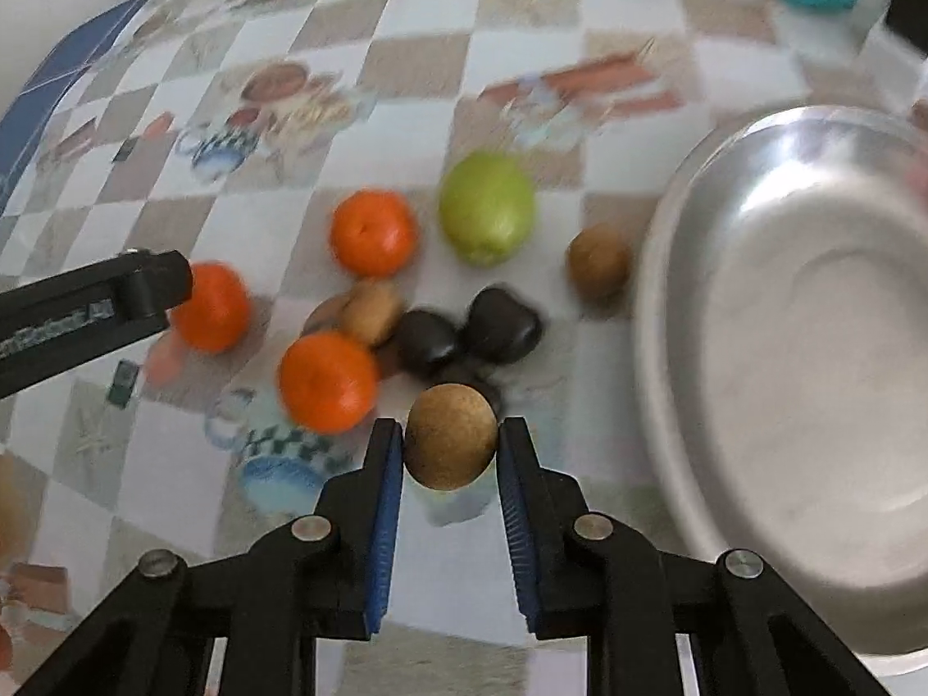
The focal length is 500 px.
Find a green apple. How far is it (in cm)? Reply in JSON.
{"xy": [484, 201], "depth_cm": 18.3}
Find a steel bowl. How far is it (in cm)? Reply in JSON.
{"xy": [853, 364], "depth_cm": 15.4}
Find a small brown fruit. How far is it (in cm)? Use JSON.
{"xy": [452, 423], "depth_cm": 11.4}
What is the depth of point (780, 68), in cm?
22.1
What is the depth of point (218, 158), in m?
0.283
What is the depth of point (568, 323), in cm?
19.1
